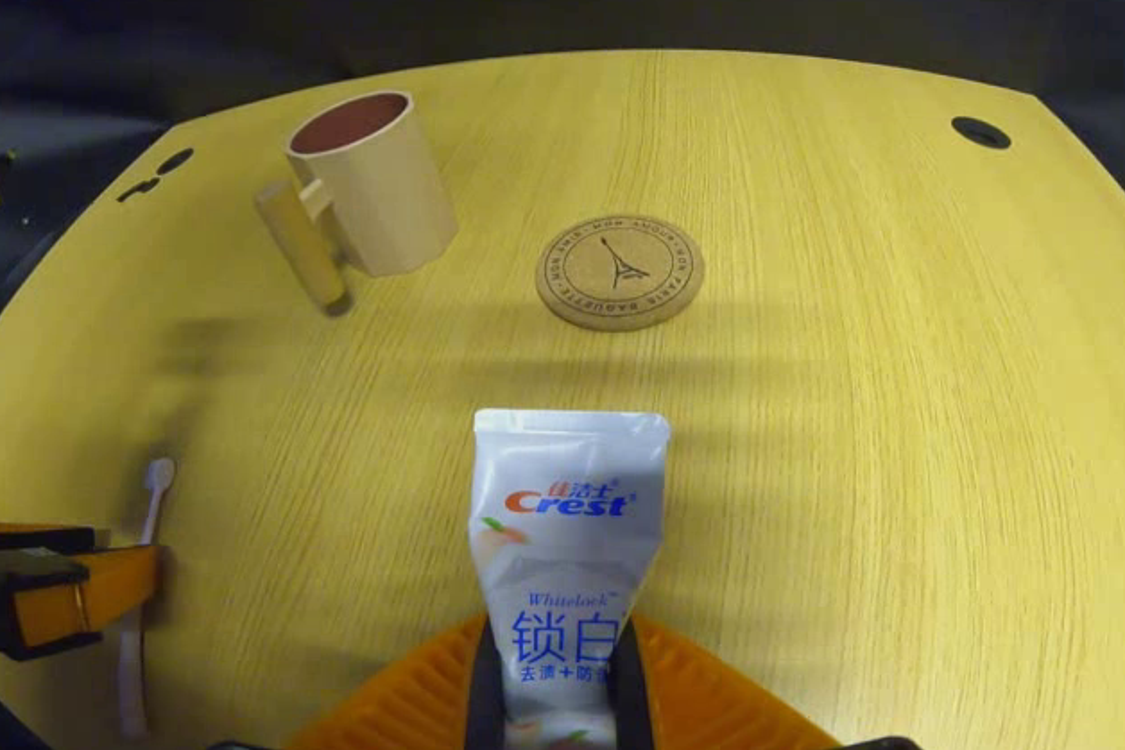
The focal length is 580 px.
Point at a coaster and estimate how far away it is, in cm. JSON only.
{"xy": [620, 272], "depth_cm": 31.0}
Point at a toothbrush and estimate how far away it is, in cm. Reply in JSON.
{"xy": [133, 682], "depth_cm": 20.7}
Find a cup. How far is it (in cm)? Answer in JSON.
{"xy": [371, 187], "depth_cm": 28.5}
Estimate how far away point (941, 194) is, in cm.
31.3
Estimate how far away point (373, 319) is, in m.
0.322
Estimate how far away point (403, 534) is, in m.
0.241
